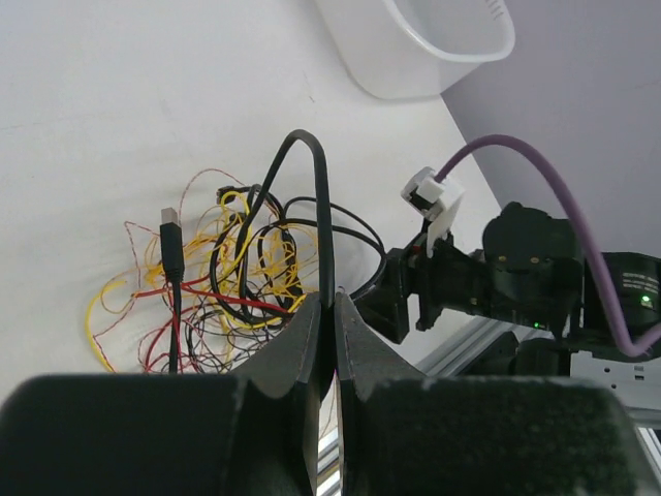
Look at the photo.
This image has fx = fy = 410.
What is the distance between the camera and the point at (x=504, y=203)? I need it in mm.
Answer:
Approx. 815 mm
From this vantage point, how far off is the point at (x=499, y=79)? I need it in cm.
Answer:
Approx. 73.9 cm
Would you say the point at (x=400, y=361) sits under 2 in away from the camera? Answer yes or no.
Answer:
No
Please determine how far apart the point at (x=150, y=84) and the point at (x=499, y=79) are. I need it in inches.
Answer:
Approx. 24.1 in
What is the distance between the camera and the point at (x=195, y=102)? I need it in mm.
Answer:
Approx. 520 mm
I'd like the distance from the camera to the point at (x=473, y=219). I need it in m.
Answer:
Approx. 0.708 m
